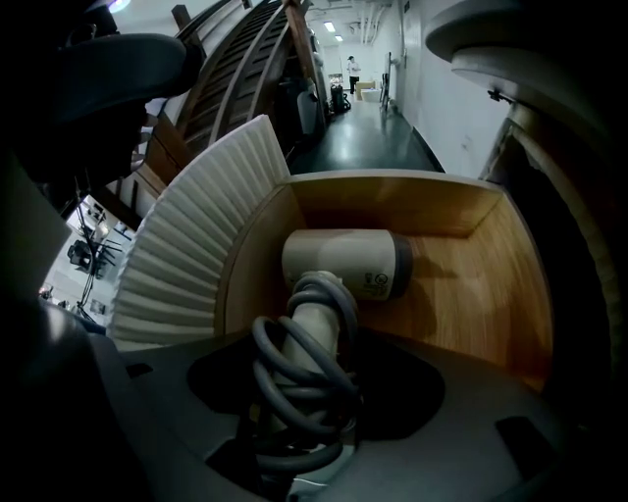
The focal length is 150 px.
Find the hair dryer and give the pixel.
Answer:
(345, 262)

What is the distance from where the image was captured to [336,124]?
1899mm

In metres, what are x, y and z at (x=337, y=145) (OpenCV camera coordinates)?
(0.284, -1.331, 1.525)

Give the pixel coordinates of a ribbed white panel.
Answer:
(186, 255)

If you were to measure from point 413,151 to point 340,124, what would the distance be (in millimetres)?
1348

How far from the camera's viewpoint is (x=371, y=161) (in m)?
1.281

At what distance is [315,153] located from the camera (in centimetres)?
149.9

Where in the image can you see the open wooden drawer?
[476,290]

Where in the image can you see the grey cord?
(295, 392)

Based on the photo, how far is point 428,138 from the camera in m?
1.064

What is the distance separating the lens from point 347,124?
1.842 meters

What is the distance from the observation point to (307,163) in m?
1.420

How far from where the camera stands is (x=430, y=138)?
1.025 m

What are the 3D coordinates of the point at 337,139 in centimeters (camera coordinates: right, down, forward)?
(30.4, -150.2, 160.3)

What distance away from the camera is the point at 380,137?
1500mm
